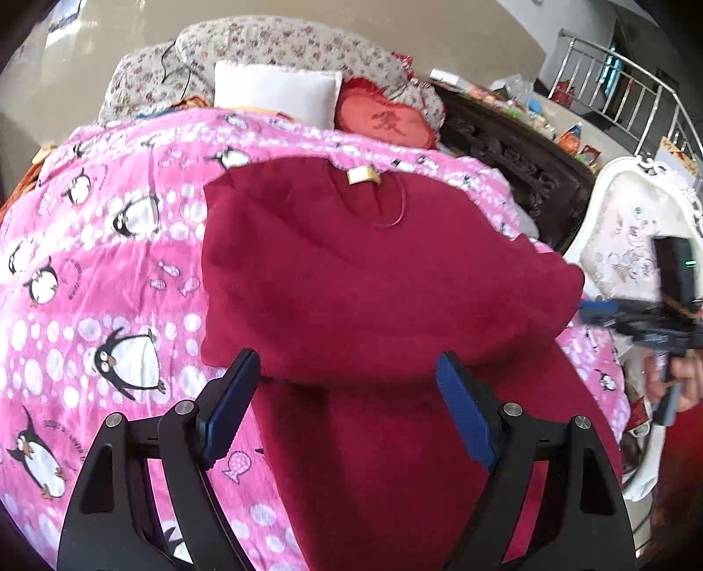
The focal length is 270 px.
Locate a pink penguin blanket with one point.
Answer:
[88,264]

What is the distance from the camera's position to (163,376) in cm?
14.1

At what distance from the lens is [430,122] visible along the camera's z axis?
100.7 centimetres

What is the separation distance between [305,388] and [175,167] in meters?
0.24

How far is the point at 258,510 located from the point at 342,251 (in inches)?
8.87

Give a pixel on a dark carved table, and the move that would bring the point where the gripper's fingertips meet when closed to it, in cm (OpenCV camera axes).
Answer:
(518,154), offset (74.4, -61.8, 77.7)

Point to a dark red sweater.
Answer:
(352, 286)

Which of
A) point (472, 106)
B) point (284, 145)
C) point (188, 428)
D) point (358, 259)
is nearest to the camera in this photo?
point (188, 428)

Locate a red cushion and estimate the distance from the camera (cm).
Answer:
(382, 123), 79.8 cm

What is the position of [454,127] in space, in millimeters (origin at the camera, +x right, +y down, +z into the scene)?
(552, -832, 1153)

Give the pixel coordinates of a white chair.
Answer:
(628, 237)

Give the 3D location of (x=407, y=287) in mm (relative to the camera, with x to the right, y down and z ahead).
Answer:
(58, 0, 257)

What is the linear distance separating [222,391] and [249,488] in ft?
0.30

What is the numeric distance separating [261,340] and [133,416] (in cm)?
10.3

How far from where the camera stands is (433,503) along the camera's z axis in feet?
0.42

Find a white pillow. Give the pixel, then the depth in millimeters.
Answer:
[277, 92], 615 millimeters

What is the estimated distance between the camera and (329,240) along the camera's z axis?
0.857 feet

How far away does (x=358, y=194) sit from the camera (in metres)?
0.30

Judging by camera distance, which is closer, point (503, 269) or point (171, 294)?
point (171, 294)

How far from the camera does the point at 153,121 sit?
0.27 m

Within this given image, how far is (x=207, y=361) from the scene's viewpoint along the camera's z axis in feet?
0.51

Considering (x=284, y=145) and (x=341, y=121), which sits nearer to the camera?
(x=284, y=145)

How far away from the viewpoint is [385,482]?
0.445 feet
